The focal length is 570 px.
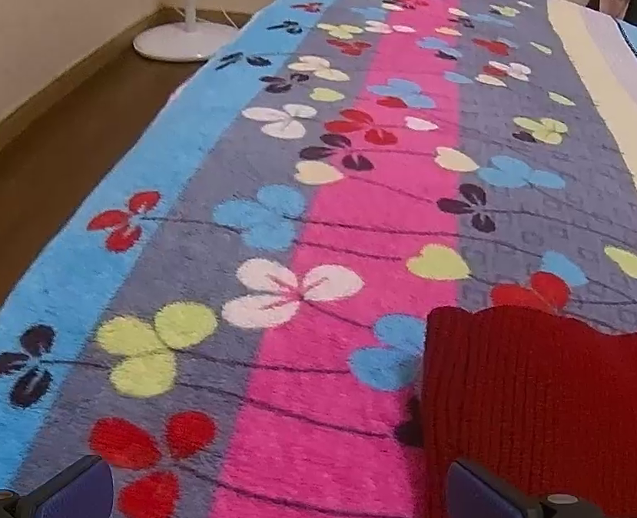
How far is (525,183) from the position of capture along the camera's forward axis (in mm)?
504

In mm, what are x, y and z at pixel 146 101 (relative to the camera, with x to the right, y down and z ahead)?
(-503, -479, 1607)

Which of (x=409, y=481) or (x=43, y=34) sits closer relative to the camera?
(x=409, y=481)

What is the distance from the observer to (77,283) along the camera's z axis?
1.085ft

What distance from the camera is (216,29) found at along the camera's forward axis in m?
1.972

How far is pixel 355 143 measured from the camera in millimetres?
507

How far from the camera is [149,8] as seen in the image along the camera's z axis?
77.21 inches

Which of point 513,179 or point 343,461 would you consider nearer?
point 343,461

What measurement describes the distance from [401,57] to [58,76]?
4.068 ft

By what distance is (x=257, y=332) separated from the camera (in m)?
0.315

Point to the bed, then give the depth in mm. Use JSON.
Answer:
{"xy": [299, 235], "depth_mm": 389}

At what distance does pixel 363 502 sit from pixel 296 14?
74.4 cm

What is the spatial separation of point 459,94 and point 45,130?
1216 mm

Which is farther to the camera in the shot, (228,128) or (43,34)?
(43,34)

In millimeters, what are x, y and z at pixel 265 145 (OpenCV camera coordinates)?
(-45, -98, 484)

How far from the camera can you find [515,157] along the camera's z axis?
542 mm

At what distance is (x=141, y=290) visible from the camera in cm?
33.0

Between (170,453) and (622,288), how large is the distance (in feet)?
1.161
